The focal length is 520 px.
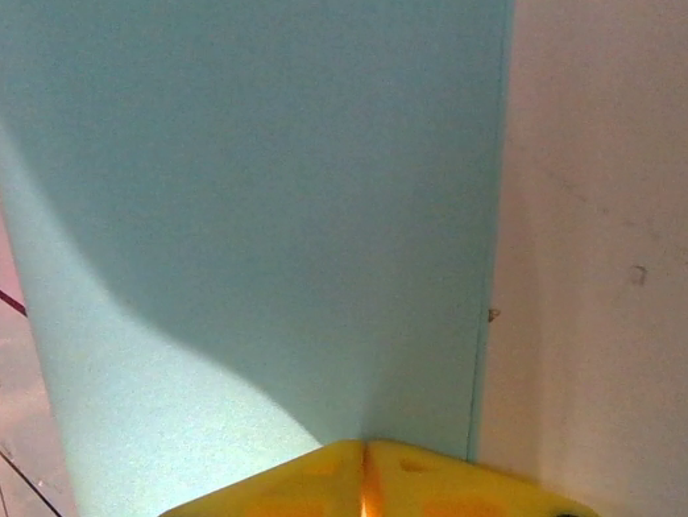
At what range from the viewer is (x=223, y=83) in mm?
87

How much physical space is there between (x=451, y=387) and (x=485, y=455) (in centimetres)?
1.1

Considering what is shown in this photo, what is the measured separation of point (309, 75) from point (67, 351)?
13.3 cm

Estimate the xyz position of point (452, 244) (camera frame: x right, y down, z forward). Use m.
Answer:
(0.015, -0.002, 0.069)

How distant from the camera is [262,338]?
10.0 centimetres

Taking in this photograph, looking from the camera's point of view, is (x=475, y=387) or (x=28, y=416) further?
(x=28, y=416)

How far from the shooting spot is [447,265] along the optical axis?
0.070m

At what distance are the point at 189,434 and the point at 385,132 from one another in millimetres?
95

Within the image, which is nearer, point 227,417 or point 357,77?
point 357,77

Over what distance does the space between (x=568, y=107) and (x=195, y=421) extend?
107mm

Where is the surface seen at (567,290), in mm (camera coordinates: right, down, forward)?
(27, 4, 62)

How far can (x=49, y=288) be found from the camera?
0.160 meters

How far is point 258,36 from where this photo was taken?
0.080 meters

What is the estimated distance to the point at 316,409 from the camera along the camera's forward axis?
95 mm

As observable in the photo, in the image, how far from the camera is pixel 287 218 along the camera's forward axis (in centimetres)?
8.7

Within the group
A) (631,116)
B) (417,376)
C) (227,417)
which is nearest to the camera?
(631,116)

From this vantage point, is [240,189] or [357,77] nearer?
[357,77]

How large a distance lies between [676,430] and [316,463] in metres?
0.049

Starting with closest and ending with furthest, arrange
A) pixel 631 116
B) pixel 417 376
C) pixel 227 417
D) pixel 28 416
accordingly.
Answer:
pixel 631 116 < pixel 417 376 < pixel 227 417 < pixel 28 416

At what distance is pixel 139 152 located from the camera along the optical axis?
0.108 meters

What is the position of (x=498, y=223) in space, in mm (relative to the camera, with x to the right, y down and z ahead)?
(19, -4, 65)

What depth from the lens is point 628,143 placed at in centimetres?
5.4
